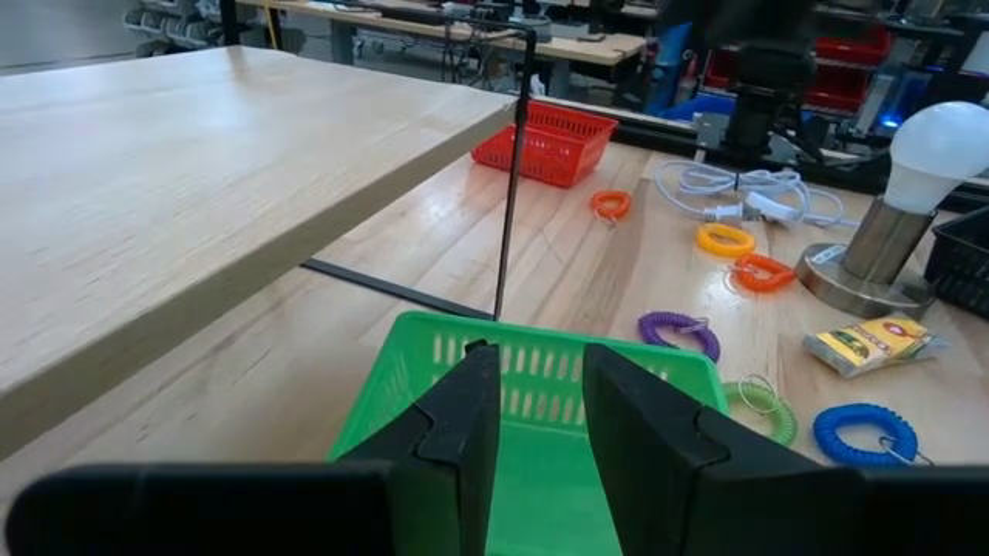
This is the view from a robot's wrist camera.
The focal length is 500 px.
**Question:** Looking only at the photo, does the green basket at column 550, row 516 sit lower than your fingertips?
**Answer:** Yes.

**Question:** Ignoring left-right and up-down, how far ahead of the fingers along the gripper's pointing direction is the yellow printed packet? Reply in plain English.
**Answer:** 7.9 inches.

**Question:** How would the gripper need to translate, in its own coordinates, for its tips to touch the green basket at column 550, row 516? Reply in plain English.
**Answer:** The green basket is 0.5 inches to the right, 4.9 inches down and 3.3 inches forward.

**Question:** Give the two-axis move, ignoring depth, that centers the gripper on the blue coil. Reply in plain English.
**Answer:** The offset is 7.9 inches to the right and 4.6 inches down.

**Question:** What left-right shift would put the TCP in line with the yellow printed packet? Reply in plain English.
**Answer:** 9.6 inches to the right, approximately.

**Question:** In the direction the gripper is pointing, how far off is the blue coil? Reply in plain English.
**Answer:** 5.9 inches.

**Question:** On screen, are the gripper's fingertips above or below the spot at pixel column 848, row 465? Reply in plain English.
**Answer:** The gripper's fingertips appear above the spot at pixel column 848, row 465 in the frame.

